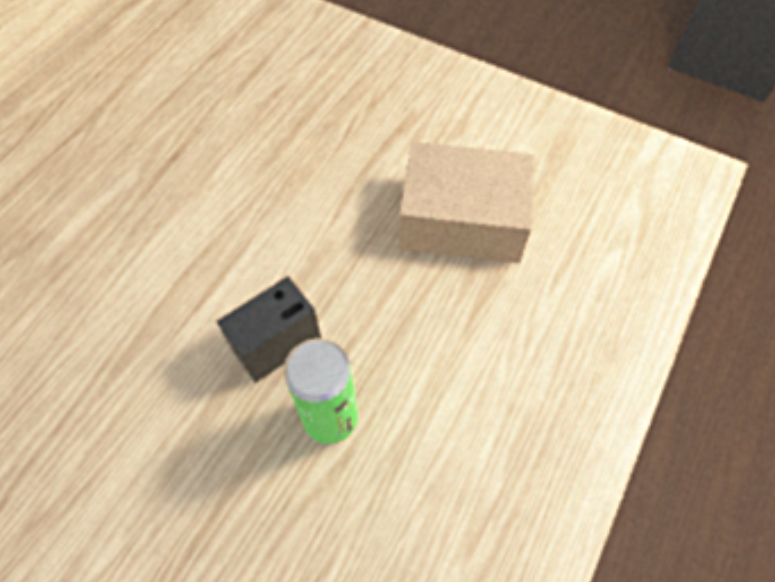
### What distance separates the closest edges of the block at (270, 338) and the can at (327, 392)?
4.8 cm

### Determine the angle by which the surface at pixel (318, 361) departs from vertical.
90°

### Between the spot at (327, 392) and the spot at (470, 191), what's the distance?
28.3 cm

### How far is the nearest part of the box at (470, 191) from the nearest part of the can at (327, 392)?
17.7 cm

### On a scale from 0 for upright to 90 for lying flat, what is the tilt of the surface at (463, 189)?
90°

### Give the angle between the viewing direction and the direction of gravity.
28°

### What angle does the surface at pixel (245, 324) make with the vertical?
90°

